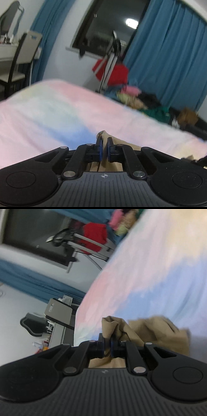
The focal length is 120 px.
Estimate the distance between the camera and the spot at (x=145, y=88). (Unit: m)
1.56 m

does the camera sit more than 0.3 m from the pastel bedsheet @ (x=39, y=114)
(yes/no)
no

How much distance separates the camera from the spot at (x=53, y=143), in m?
0.17 m

